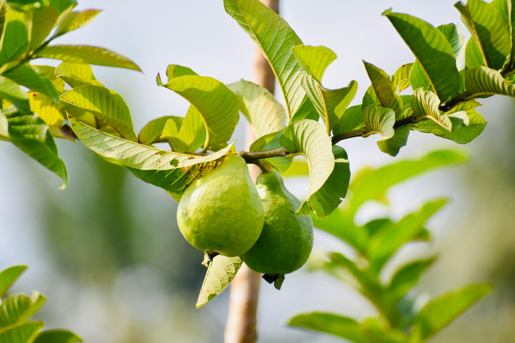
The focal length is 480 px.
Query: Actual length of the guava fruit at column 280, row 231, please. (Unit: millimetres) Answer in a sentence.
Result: The object referred to as the guava fruit at column 280, row 231 is roughly 96 millimetres long.
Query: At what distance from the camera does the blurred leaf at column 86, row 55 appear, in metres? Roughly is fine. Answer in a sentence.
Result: The depth of the blurred leaf at column 86, row 55 is 0.37 metres.
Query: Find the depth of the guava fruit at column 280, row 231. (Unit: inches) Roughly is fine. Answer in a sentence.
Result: Measured from the camera, the guava fruit at column 280, row 231 is 16 inches away.
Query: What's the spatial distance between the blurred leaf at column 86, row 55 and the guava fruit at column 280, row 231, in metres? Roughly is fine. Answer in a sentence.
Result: Taking depth into account, the blurred leaf at column 86, row 55 and the guava fruit at column 280, row 231 are 0.21 metres apart.
